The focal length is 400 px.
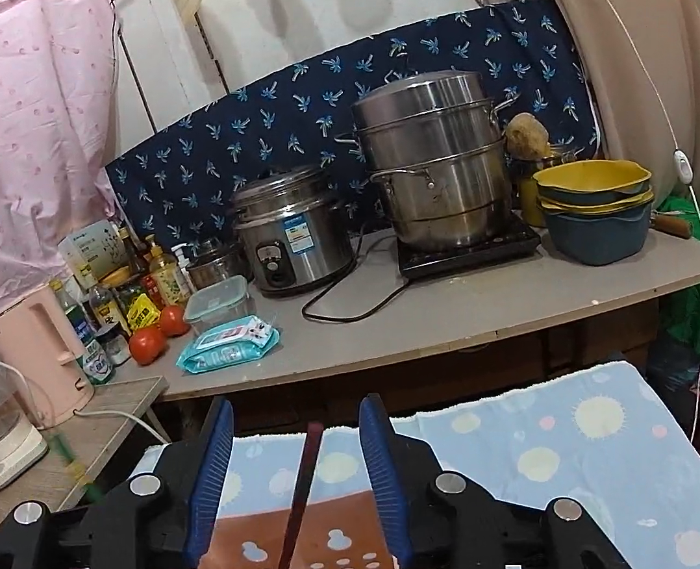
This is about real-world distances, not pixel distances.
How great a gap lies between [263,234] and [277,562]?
69.7 centimetres

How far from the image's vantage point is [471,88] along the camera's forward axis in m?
0.65

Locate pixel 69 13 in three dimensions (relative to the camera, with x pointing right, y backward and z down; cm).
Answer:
(-82.4, -81.0, -88.1)

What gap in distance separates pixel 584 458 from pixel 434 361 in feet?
1.16

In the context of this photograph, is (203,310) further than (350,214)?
No

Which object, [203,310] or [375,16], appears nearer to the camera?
[203,310]

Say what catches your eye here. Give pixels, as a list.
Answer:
- dark red chopstick [297,508]

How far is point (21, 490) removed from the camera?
1.298ft

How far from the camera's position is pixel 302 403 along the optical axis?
0.69m

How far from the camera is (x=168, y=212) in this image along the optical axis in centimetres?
116.8

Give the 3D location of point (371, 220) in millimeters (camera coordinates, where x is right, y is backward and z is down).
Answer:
(62, -1144, -182)

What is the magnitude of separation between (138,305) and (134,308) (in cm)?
1.7

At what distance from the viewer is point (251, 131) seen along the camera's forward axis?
1.03 m

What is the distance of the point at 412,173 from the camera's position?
690mm

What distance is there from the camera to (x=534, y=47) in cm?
81.9

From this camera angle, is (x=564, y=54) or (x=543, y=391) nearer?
(x=543, y=391)

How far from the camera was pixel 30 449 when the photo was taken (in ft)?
1.51

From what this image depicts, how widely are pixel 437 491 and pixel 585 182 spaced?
0.81 meters
